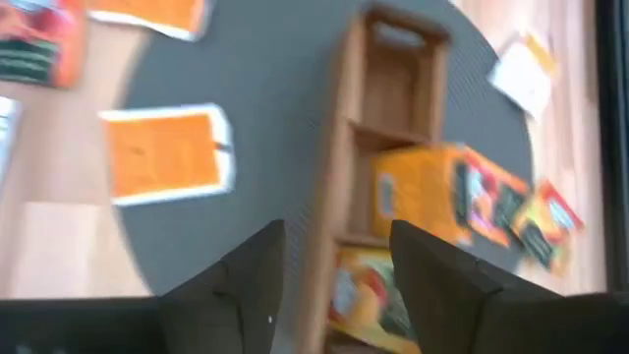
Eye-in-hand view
- Looking at the image, does the tray at (378, 147) sit to the right of the end effector?
= Yes.
- Are my fingertips within 20 cm of the orange sachet at (418, 192)?
= Yes.
- How far off is the tray at (378, 147) from whoever took this picture? I need it in cm. Just the number.
= 25.6
